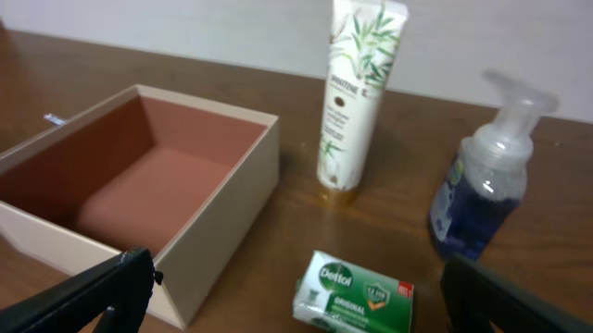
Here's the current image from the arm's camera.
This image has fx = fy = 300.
Q: Would sliding the tube rightward in the image start closing the horizontal gap to the bottle near (480, 192)?
A: Yes
Q: To pass between the tube and the bottle near (480, 192) without going around either, which side of the tube should the fingers skim past, left or right?
A: Right
Q: Once the picture is rotated 180 degrees, which would have the smaller top-origin y pixel value, the tube or the bottle near (480, 192)?
A: The bottle
